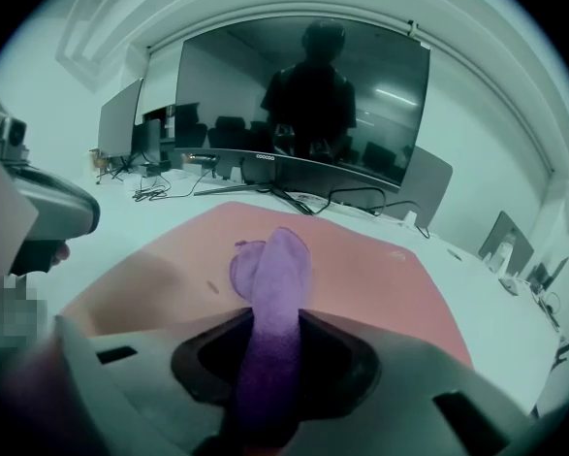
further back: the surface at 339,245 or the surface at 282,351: the surface at 339,245
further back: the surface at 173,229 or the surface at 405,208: the surface at 405,208
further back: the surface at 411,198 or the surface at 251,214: the surface at 411,198
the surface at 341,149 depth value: 27.0 cm
